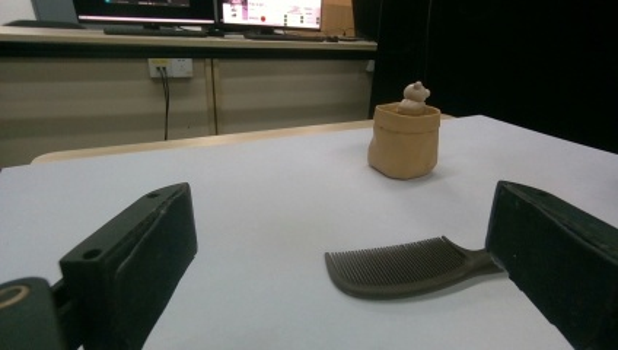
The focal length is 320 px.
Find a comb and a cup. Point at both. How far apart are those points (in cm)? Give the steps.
Comb: pixel (404, 267), depth ≈ 22.9 cm
Cup: pixel (403, 140), depth ≈ 35.1 cm
Difference in the image plane ≈ 11.1 cm
Depth difference = 35.1 - 22.9 = 12.2 cm
Total distance = √(difference in the image plane² + depth difference²) = √(11.1² + 12.2²) = 16.5 cm
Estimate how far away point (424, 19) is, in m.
1.358
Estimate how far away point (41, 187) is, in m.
0.312
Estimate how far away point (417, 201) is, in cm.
33.0
